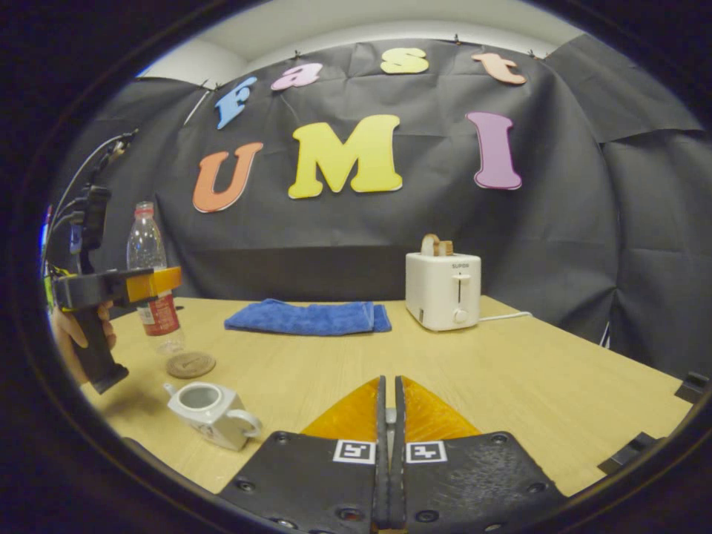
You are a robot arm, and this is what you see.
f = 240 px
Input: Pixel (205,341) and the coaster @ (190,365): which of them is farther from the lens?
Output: Pixel (205,341).
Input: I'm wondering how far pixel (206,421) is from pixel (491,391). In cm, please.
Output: 29.7 cm.
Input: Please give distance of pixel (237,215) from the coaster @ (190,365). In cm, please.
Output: 63.0 cm.
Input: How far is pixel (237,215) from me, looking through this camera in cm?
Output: 77.7 cm.
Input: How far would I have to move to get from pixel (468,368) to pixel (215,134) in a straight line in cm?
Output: 121.4 cm.
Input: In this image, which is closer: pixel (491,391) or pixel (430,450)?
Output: Pixel (430,450).
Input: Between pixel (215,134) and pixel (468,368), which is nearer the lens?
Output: Pixel (468,368).
